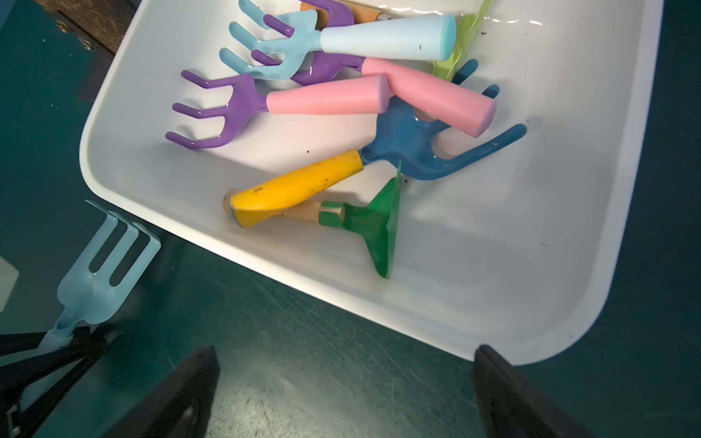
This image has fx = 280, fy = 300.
### What's the camera's distance to the green table at (306, 405) (meters)? Return JSON.
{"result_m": 0.212}

### Is it the case that the storage box at (590, 283) is closer to the camera than pixel (167, 12)? Return JSON.
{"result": true}

### What depth does the camera see pixel (579, 149) at (meters)? Return JSON.
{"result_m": 0.173}

### 0.5 m: is pixel (94, 290) farther than that from the camera? Return JSON.
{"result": false}

### Is pixel (112, 28) less than 0.1 m from the camera? Return JSON.
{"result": false}

### What's the distance to pixel (385, 413) from the camera position (meters)? Return JSON.
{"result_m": 0.202}

### Looking at this photo, is pixel (504, 360) or pixel (266, 420) farther from where the picture was taken? Return JSON.
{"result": "pixel (266, 420)"}

### Kindly provide the distance between the storage box at (590, 283) and pixel (266, 420). Use meters. Return JSON.
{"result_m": 0.223}

